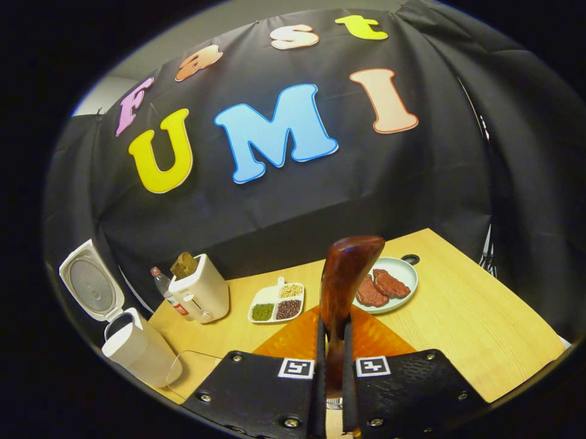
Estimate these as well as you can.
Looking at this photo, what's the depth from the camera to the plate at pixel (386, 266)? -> About 45.1 cm from the camera.
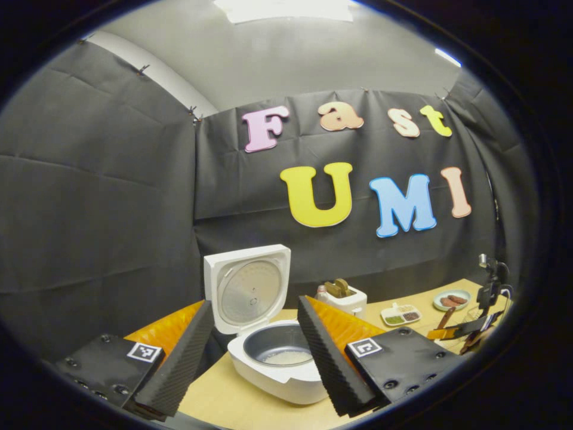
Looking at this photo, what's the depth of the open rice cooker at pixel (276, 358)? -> About 41.8 cm from the camera.
